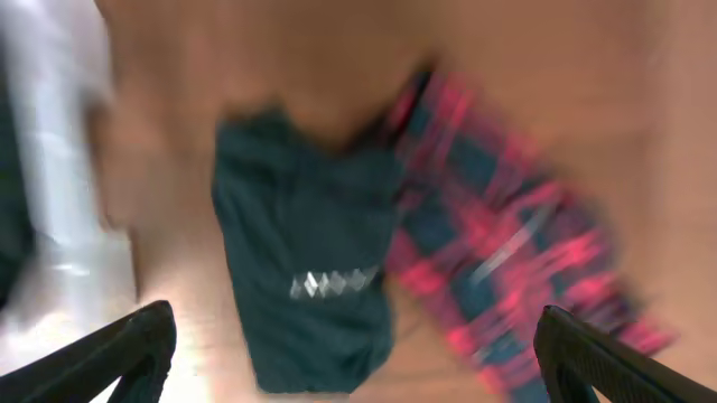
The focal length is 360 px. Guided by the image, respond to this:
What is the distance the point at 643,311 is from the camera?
1.330 feet

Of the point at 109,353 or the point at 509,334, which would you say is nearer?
the point at 109,353

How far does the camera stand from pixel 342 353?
0.282 meters

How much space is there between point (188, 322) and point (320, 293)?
0.102m

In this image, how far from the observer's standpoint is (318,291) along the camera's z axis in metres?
0.268

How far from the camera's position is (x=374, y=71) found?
0.975ft

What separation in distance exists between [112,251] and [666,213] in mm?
541

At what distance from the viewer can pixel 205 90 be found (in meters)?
0.263

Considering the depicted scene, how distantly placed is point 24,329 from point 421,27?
36.8 cm

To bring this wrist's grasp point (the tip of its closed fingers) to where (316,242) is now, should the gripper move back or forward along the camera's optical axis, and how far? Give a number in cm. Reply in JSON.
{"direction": "forward", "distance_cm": 16.6}

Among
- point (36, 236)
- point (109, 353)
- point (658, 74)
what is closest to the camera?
point (109, 353)

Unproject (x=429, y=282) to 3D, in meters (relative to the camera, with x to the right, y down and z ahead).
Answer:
(0.066, 0.074, 0.324)

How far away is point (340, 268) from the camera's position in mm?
267

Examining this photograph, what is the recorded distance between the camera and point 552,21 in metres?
0.345

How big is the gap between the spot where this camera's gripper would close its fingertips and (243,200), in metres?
0.177

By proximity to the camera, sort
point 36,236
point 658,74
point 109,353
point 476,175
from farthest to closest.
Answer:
point 658,74 > point 476,175 > point 36,236 > point 109,353

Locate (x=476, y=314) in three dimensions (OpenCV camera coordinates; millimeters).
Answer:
(114, 107, 341)

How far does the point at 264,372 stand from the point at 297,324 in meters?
0.049

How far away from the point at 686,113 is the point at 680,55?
0.210 feet

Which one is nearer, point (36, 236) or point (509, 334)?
point (36, 236)

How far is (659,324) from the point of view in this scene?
414 millimetres

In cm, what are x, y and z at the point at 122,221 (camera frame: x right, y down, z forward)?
(-16.3, 1.5, 25.3)

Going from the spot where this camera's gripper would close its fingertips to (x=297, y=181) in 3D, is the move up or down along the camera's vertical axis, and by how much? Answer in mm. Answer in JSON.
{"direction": "up", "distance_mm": 48}

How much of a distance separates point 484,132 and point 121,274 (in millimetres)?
314

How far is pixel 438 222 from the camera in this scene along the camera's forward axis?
12.51 inches

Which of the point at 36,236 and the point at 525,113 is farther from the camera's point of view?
the point at 525,113

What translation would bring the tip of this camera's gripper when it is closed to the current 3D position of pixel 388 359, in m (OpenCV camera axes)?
(0.029, 0.106, 0.224)
